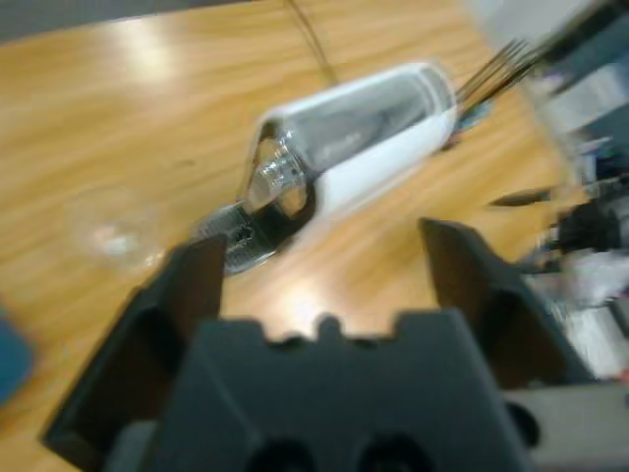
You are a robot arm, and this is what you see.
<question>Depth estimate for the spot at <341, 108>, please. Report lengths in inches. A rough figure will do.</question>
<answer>Roughly 9 in.</answer>
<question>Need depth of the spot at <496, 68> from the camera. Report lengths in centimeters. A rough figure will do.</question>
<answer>Roughly 72 cm.</answer>
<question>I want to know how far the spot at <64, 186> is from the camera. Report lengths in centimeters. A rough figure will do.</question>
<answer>Roughly 33 cm.</answer>
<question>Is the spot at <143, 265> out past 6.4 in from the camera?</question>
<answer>Yes.</answer>
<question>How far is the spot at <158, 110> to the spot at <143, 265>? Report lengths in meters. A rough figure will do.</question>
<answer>Roughly 0.22 m.</answer>
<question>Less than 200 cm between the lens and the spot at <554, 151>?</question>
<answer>Yes.</answer>
